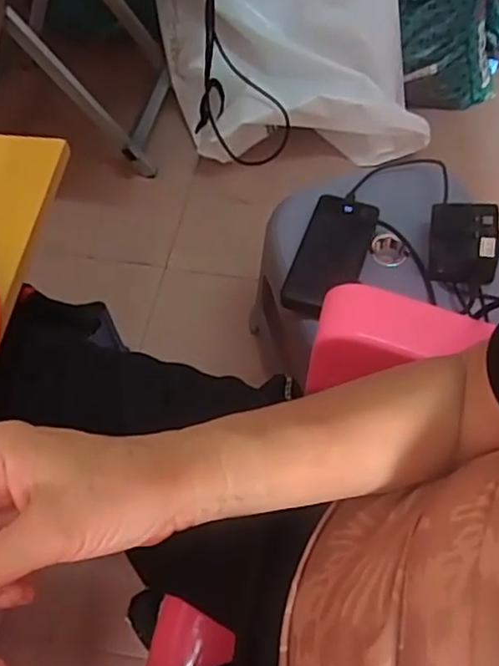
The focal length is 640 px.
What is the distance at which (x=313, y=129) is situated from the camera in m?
1.131

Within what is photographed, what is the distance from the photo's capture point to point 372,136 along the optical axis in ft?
3.597

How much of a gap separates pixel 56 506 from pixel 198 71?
1021 mm

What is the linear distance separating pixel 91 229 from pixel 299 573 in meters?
0.895

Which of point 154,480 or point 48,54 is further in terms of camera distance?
point 48,54

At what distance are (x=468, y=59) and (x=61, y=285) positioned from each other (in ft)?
2.648

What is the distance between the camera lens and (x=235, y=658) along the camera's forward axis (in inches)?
18.94

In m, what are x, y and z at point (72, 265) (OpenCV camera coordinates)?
(-0.286, -0.107, 1.063)

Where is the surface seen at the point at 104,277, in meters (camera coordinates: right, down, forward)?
(-0.235, -0.089, 1.069)

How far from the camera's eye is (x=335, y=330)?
0.460 meters

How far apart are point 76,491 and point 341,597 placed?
174 millimetres

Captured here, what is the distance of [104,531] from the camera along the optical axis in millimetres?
266

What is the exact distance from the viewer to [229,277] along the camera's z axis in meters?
1.075

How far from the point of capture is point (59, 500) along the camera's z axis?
0.262m

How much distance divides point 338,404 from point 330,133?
855 mm

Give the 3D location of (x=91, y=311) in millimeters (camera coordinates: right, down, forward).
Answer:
(-190, -24, 790)

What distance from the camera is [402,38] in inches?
42.09

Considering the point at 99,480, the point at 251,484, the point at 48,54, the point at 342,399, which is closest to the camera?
the point at 99,480

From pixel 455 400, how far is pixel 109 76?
3.830 ft

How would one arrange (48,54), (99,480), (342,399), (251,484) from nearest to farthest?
(99,480)
(251,484)
(342,399)
(48,54)

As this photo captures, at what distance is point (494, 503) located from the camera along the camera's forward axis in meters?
0.317

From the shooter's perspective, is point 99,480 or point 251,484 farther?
point 251,484

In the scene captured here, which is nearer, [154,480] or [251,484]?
[154,480]
